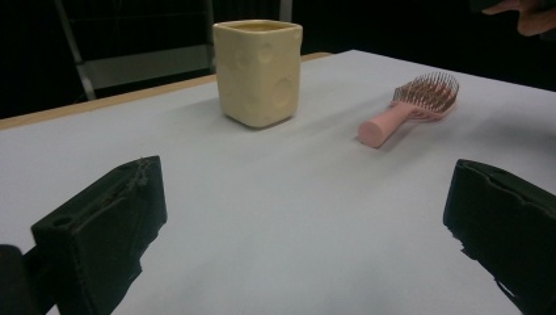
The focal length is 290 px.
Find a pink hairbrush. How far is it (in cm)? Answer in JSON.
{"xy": [411, 109], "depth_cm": 35.7}
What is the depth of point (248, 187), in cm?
25.2
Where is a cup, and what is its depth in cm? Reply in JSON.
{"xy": [258, 72], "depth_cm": 30.0}
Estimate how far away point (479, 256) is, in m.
0.078
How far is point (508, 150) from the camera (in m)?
0.315
